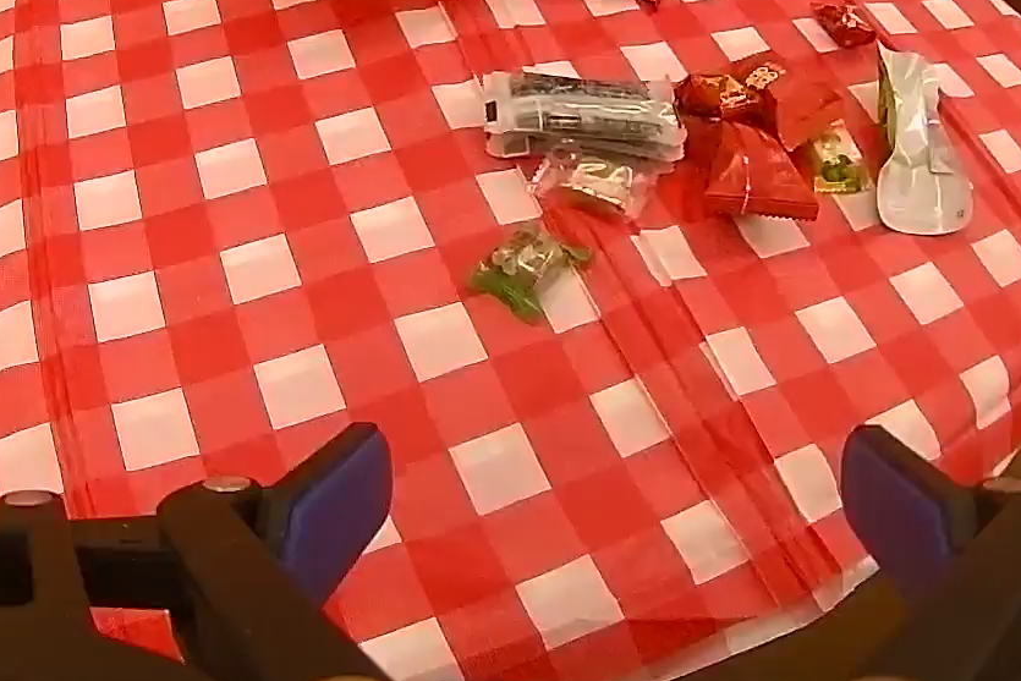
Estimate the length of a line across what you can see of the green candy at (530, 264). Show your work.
Actual size ≈ 3.4 cm
Edge pixels: (503, 302), (553, 233)
Size in the image = √((553 − 503)² + (302 − 233)²) = 85 px
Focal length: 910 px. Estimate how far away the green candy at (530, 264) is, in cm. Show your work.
Depth = focal length × actual size / size in the image = 910 × 3.4 / 85 = 36.4 cm
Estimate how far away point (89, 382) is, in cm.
29.5
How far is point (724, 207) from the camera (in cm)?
37.8
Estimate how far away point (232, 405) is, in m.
0.306
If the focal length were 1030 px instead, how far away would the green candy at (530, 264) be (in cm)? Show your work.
Depth = focal length × actual size / size in the image = 1030 × 3.4 / 85 = 41.2 cm
